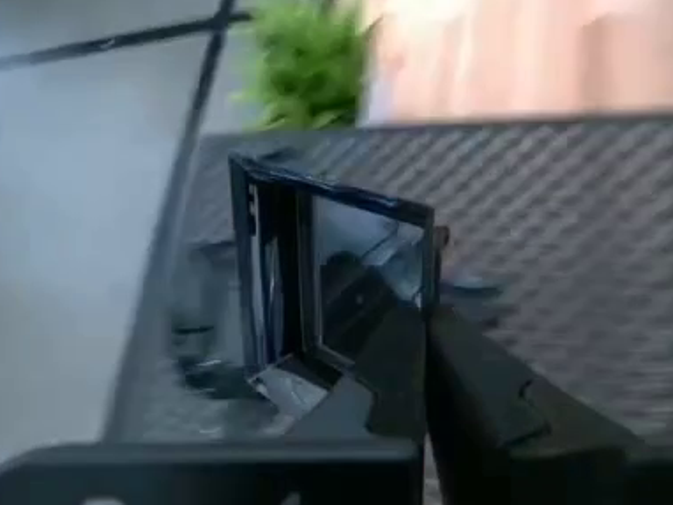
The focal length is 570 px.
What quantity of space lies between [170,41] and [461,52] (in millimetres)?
1897

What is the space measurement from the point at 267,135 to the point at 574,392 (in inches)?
9.37

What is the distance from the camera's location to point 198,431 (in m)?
0.33

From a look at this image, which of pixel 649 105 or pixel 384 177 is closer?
pixel 384 177

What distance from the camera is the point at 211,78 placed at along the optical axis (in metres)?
1.96

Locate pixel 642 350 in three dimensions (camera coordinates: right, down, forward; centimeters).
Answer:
(13.0, 4.2, 23.6)

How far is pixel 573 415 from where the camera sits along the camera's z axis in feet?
0.21

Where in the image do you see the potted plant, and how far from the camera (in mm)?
[308, 60], 393 mm

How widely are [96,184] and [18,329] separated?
548 mm

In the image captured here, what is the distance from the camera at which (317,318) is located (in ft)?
0.51

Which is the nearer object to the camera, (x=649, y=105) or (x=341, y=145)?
(x=341, y=145)

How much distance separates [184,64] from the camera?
2.06m

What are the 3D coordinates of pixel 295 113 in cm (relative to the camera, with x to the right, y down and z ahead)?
(-2.8, -9.7, 40.1)

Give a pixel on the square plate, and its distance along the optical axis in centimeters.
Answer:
(336, 290), 15.1 centimeters

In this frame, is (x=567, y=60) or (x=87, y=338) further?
(x=87, y=338)

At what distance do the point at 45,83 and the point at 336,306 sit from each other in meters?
2.66

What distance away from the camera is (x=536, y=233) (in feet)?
0.89

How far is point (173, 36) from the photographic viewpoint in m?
2.13

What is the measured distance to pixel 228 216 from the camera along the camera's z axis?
14.40 inches
